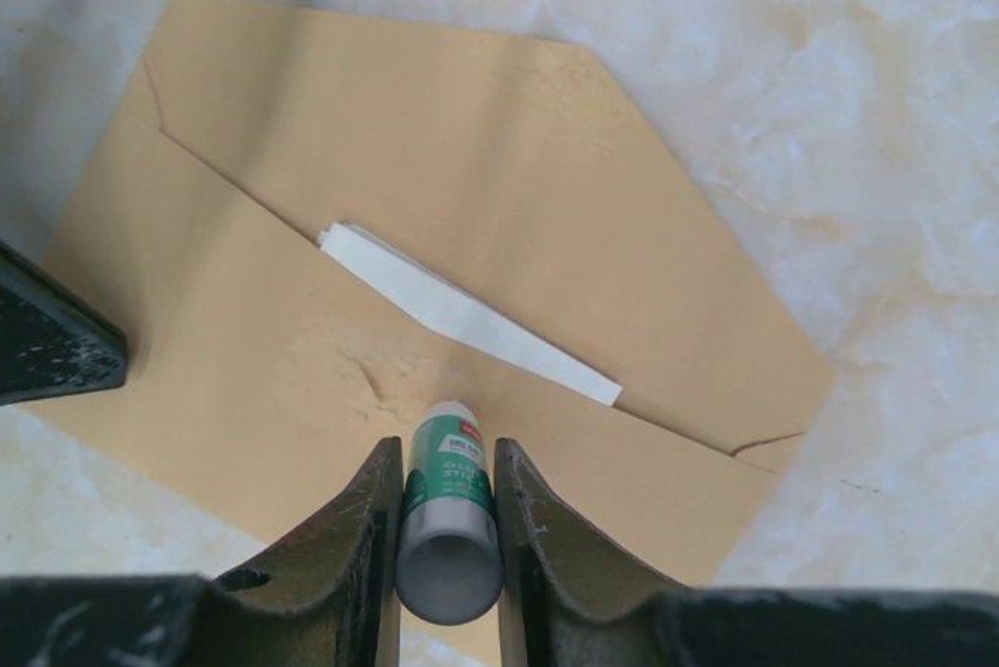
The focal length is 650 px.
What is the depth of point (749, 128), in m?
0.18
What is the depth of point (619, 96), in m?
0.18
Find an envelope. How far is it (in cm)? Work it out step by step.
Location: (465, 141)
Edges: (53, 245), (808, 341)
Apparent size = sqrt((808 - 53)^2 + (341 - 245)^2) = 761 px
Real size ≈ 22.3 cm
Depth = focal length * real size / apparent size = 650 * 22.3 / 761 = 19.0 cm
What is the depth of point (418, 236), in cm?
18.7
